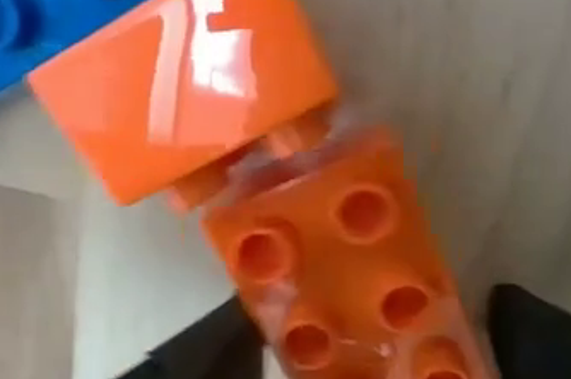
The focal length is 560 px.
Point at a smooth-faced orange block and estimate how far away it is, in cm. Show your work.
Location: (197, 75)
Edge pixels: (84, 155), (306, 20)
Span in pixels = √((306 − 84)² + (155 − 20)²) = 260 px
Real span ≈ 2.8 cm
Distance = focal length × real span ÷ span in pixels = 560 × 2.8 ÷ 260 = 6.0 cm
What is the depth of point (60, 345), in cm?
10.4
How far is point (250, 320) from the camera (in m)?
0.09
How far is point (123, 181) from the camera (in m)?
0.06
